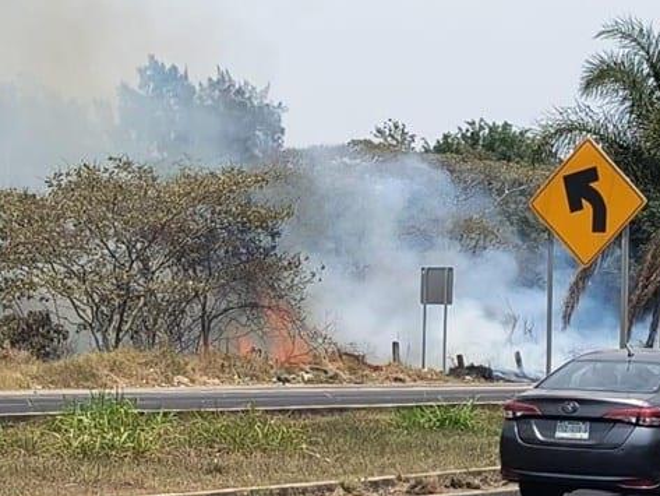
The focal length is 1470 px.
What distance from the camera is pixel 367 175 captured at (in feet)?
145

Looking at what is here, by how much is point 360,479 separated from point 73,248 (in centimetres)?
2297

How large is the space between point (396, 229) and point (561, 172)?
27.1 meters

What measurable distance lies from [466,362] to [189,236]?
9682 mm

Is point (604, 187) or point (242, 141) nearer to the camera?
point (604, 187)

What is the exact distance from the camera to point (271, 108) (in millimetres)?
50635

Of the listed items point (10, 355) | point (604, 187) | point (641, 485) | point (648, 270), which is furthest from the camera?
point (10, 355)

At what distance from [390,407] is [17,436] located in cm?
752

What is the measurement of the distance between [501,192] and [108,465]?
33.9 meters

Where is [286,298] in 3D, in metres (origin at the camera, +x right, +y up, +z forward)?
(-1.17, -1.35, 39.53)

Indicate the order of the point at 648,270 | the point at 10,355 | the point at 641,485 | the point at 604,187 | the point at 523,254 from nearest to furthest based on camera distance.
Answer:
the point at 641,485
the point at 604,187
the point at 648,270
the point at 10,355
the point at 523,254

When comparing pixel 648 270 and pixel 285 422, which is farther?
pixel 648 270

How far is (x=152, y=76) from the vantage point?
4654 cm

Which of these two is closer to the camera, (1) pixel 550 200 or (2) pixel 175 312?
(1) pixel 550 200

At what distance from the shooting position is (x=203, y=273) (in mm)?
37648

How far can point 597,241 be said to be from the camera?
16534mm

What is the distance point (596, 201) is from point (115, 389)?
15.6 m

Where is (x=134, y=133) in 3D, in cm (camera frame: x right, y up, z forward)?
(-647, 379, 4842)

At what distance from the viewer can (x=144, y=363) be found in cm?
3249

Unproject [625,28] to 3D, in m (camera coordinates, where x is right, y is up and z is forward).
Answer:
(4.88, 3.62, 24.48)

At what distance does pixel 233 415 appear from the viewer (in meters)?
17.5

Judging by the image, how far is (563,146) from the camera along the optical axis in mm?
24882

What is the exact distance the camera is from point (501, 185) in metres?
46.5
